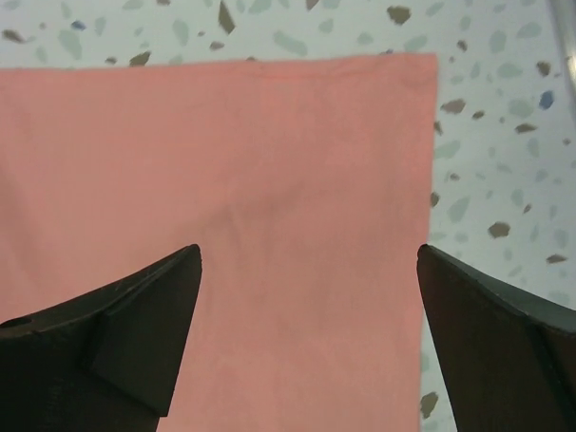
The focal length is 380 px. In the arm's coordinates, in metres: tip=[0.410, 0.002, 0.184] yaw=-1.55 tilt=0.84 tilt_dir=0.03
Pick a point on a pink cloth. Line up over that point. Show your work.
Pink cloth: pixel (286, 166)
Going straight down, the gripper lands at: (313, 222)
Gap right in the picture ~ -0.023 m
Gap up in the picture ~ 0.047 m
Picture right, in the arm's axes = (cos(yaw), sin(yaw)) = (cos(-1.55), sin(-1.55)) = (0.021, -1.000)
Picture up, in the arm's axes = (-sin(yaw), cos(yaw)) = (1.000, 0.021)
Move = gap right * picture right + gap up * picture up = -0.023 * (0.021, -1.000) + 0.047 * (1.000, 0.021) = (0.047, 0.024) m
New position = tip + move = (0.410, 0.002) + (0.047, 0.024) = (0.457, 0.026) m
Length of the move = sqrt(0.047**2 + 0.024**2) = 0.053 m
Already lined up (within 0.02 m)? 0.053 >= 0.02, so no
